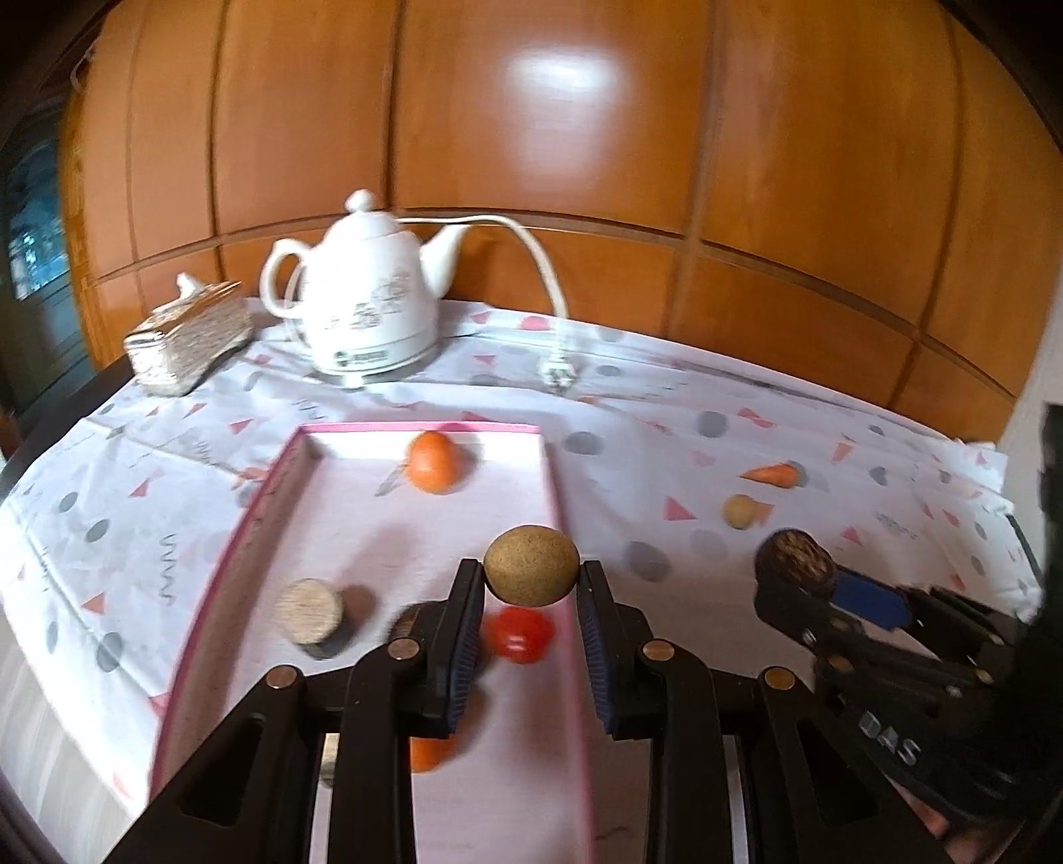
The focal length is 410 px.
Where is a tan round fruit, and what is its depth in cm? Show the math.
Pixel: (529, 565)
Endpoints: (483, 565), (579, 565)
Size in pixels = 579 - 483 = 96 px
Real size ≈ 2.8 cm
Distance = focal length × real size / size in pixels = 410 × 2.8 / 96 = 12.0 cm
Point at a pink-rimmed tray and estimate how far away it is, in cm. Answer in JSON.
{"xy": [333, 514], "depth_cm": 24.7}
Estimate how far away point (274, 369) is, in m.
0.407
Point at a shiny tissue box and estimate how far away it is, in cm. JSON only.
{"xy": [186, 334], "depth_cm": 35.3}
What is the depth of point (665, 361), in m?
0.462
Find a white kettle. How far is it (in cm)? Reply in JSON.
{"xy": [371, 289], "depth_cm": 33.5}
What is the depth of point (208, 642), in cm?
14.8
